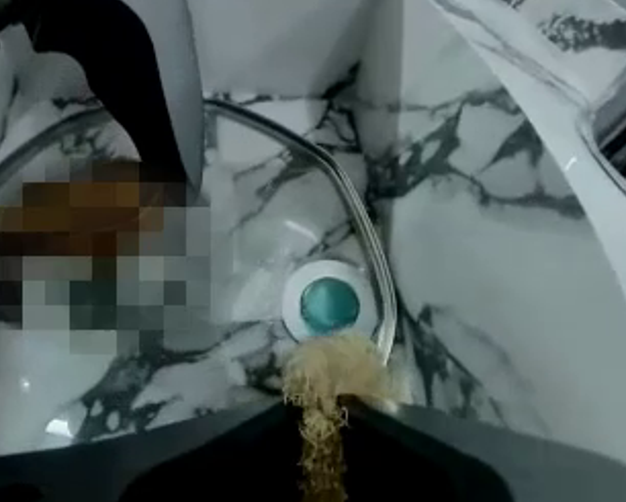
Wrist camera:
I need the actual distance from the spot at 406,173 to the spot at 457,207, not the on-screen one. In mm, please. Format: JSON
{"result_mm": 55}

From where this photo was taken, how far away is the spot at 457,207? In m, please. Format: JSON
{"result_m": 0.122}

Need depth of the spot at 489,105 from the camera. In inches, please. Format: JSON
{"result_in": 3.8}

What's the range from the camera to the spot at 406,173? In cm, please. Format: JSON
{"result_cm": 16.9}

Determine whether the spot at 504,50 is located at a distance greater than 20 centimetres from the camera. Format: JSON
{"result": false}

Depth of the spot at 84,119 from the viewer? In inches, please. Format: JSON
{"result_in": 8.7}

